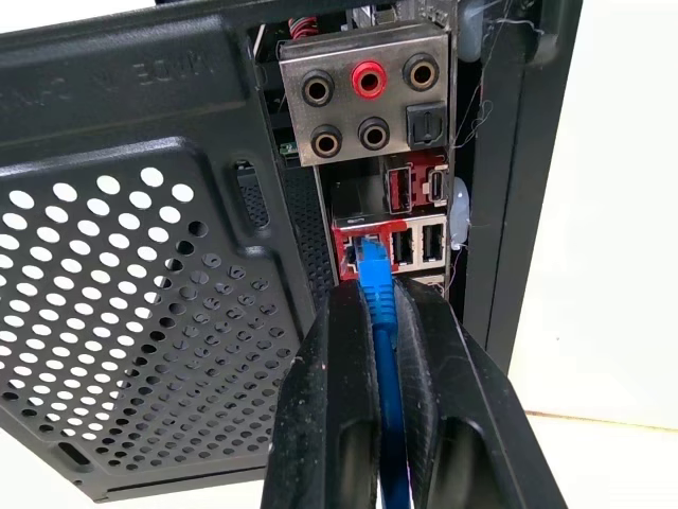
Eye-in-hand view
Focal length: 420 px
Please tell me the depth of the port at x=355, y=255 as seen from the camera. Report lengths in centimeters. 10.8
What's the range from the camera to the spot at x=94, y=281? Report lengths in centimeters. 10.6
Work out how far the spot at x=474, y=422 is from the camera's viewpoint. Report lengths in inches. 2.3
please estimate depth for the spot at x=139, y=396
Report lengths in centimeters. 13.5
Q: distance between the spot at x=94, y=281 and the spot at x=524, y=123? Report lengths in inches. 4.4
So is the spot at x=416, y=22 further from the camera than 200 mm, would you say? no
